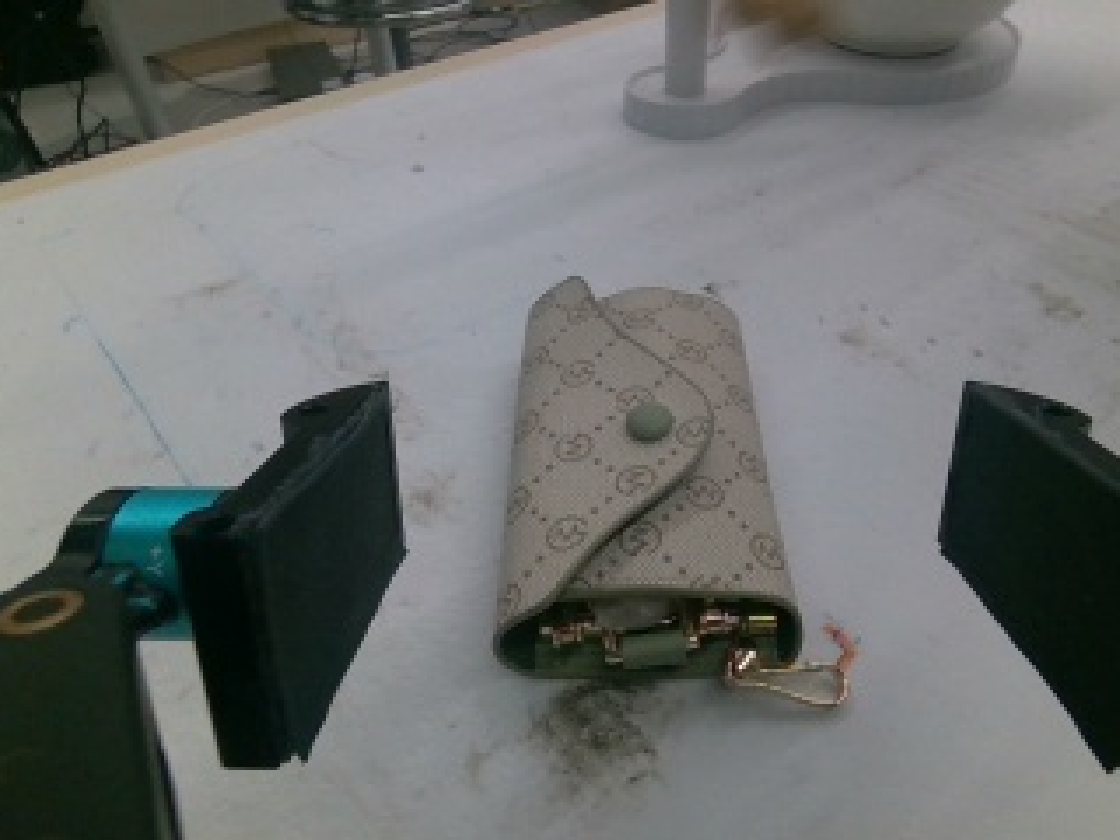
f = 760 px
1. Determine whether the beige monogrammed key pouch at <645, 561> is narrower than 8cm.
Yes.
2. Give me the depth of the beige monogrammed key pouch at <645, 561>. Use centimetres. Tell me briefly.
Close to 15.1cm.
